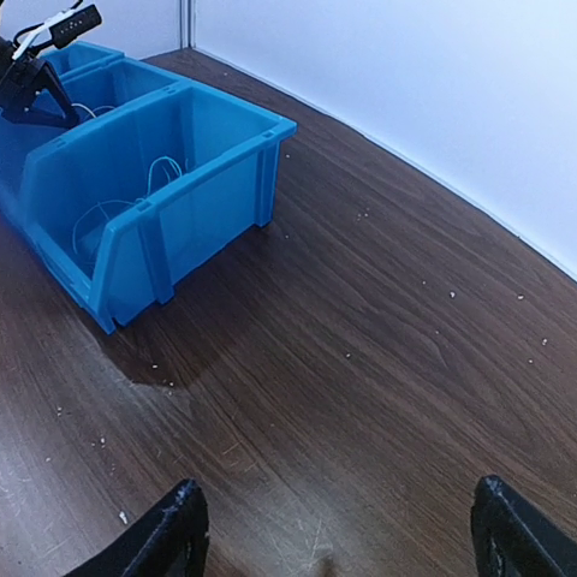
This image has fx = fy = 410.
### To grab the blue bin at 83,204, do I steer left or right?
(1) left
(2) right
1

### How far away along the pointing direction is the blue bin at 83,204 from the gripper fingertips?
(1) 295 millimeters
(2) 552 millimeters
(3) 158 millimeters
1

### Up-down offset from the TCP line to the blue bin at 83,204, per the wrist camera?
Up by 20 millimeters.

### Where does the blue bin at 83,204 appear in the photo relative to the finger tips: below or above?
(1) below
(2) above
2

